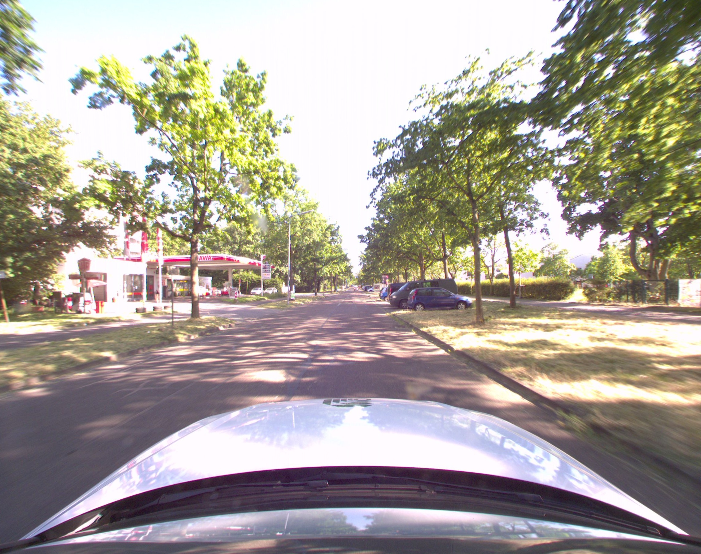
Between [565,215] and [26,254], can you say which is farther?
[565,215]

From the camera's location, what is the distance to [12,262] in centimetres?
1388

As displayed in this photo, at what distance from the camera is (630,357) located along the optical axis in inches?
228

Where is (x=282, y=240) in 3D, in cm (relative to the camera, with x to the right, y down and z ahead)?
(-703, -366, 3017)

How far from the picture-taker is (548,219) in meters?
16.0

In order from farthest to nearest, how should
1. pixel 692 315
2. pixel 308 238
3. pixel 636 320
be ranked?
pixel 308 238
pixel 692 315
pixel 636 320

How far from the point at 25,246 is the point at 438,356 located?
2012 centimetres

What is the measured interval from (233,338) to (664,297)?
2242 cm

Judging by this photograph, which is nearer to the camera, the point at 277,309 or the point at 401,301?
the point at 401,301

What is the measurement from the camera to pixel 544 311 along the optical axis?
14.9m

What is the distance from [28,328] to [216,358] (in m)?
11.2

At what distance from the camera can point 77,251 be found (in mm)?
15521

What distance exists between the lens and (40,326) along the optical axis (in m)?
12.1

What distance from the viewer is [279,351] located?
23.3 feet

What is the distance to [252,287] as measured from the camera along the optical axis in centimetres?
6170

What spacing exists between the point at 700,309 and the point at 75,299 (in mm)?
34575

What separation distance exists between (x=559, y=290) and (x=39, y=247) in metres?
34.6

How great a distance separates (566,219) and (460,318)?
1766 centimetres

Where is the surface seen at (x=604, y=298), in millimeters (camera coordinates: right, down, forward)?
(16897, 1450, 20189)

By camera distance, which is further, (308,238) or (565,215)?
(308,238)

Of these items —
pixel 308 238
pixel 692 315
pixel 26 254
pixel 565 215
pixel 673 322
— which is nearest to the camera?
pixel 673 322

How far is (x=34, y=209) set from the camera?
19.1 m

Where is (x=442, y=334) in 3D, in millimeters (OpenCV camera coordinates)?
(2706, 1681, 8759)
